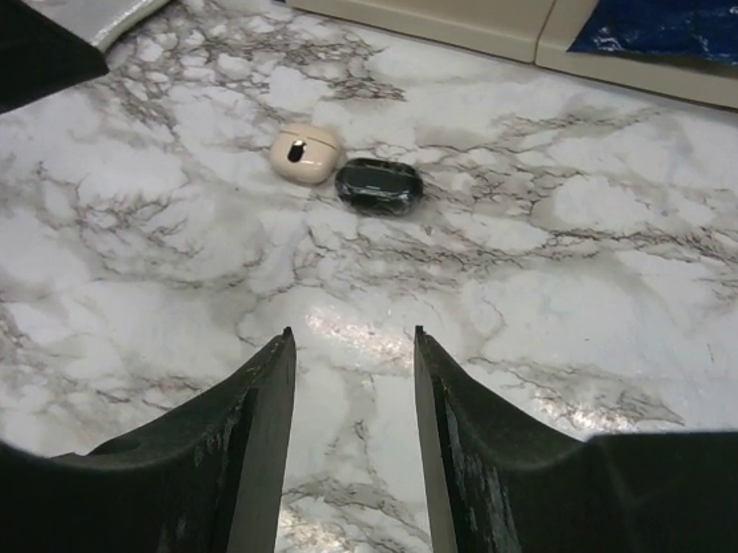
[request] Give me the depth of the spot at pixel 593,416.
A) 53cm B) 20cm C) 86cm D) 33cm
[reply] D
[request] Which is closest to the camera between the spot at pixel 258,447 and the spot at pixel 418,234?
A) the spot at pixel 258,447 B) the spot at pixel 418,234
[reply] A
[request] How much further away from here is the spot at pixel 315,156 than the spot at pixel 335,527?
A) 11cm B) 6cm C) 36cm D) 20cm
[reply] B
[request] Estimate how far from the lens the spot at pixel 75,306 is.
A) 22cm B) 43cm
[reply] B
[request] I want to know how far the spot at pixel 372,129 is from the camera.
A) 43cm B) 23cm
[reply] A
